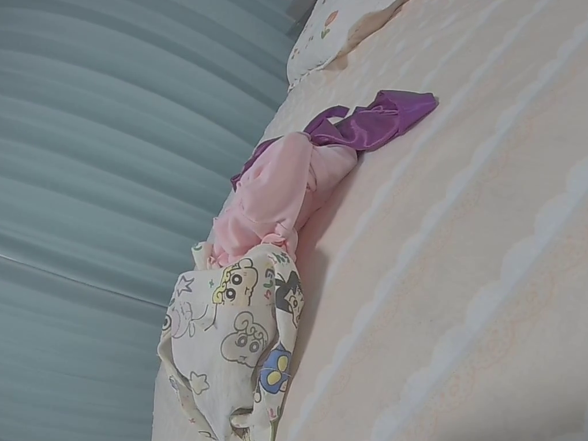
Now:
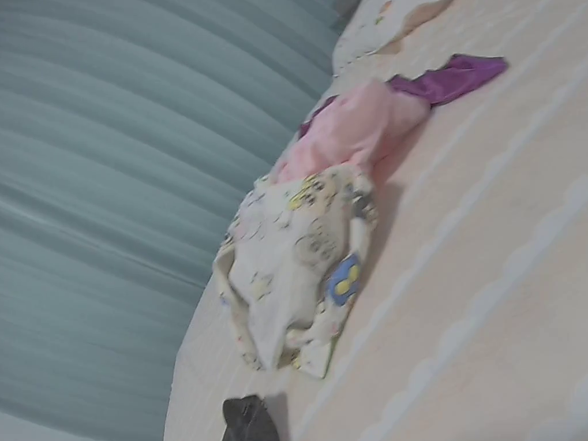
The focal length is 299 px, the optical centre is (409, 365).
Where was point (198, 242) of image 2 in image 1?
[168, 265]
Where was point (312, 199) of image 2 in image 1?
[233, 293]
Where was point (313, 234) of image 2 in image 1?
[238, 329]
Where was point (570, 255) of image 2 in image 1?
[464, 391]
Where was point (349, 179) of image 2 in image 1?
[269, 265]
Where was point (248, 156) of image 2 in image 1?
[212, 174]
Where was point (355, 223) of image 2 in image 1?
[279, 312]
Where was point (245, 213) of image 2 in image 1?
[177, 302]
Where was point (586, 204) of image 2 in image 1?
[487, 324]
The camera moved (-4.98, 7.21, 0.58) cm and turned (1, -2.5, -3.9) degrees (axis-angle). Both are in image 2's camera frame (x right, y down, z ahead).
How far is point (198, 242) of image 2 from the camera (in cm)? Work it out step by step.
In image 1: (168, 265)
Lens distortion: too large to triangulate
Depth by eye ~ 134.2 cm
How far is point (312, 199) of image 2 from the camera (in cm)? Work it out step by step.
In image 1: (233, 293)
Lens distortion: too large to triangulate
Depth by eye ~ 21.7 cm
